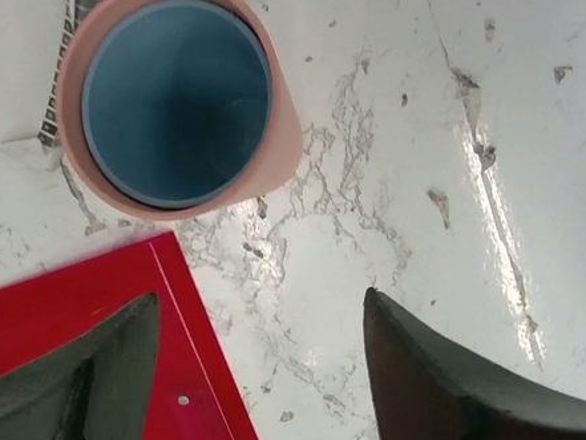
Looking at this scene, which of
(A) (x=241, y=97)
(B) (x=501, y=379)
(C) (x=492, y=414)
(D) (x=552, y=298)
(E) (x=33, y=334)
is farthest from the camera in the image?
(E) (x=33, y=334)

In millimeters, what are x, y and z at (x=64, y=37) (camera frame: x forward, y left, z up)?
(293, 130, 104)

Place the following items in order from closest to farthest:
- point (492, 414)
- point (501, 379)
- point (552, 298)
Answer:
point (492, 414), point (501, 379), point (552, 298)

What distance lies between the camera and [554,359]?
1.097 feet

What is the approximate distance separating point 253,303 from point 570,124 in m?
0.216

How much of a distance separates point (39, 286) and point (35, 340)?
0.042m

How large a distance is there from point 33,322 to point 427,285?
26.6 centimetres

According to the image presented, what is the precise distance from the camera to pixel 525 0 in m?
0.289

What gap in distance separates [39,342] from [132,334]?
28.3 cm

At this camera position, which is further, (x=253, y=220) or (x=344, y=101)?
(x=253, y=220)

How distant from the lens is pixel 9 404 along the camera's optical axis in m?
0.070

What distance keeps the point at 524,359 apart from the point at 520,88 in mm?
168

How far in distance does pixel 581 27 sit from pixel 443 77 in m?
0.075

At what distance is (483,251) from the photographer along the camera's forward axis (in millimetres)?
322

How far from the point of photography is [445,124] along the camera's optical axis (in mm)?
306

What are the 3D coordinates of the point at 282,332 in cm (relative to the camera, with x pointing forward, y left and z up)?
(34.4, 0.7, -7.5)

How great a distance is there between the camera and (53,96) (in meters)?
0.307

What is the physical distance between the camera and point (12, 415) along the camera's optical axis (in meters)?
0.064

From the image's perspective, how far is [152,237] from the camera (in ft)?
1.089

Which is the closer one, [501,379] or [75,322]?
[501,379]

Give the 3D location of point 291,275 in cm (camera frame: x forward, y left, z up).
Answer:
(33.5, 0.1, -3.6)

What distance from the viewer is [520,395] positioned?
3.01 inches

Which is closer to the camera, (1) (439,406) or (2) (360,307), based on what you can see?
(1) (439,406)
